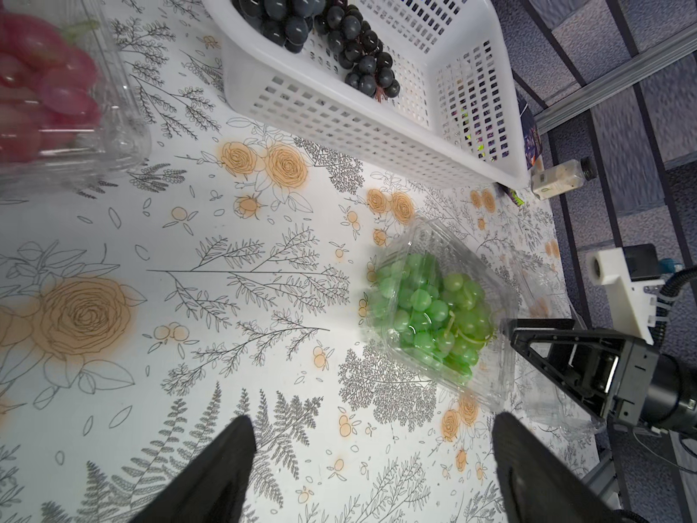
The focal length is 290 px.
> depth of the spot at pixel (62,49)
145 millimeters
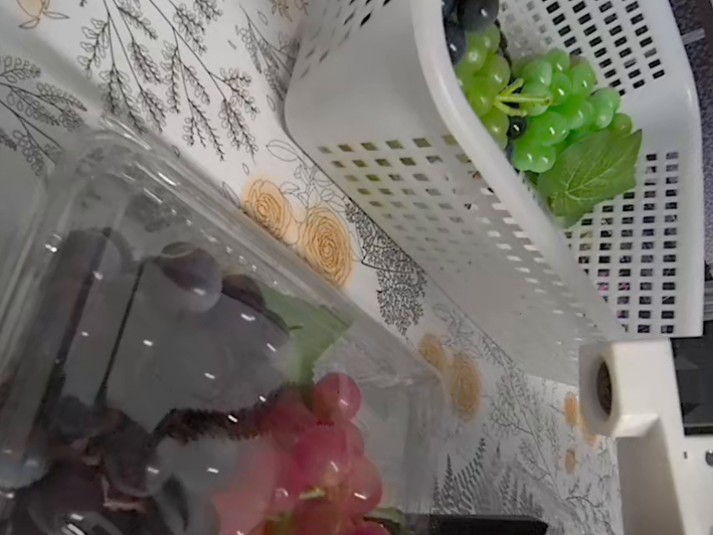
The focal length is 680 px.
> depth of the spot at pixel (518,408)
486 millimeters
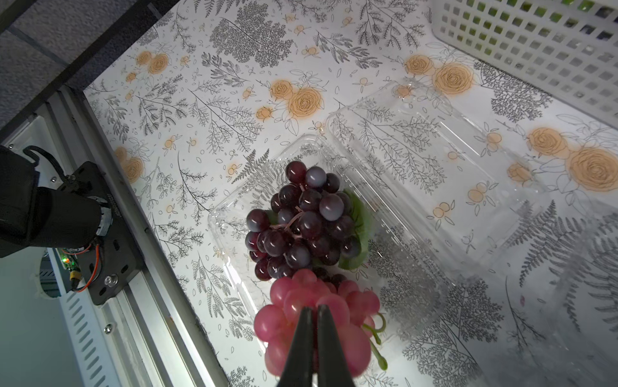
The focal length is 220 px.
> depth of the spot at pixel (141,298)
256 millimeters
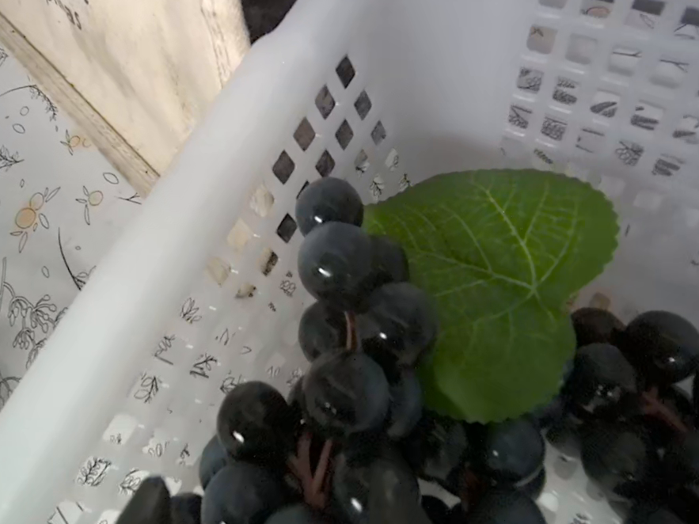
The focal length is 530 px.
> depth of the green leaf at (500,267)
147 millimeters
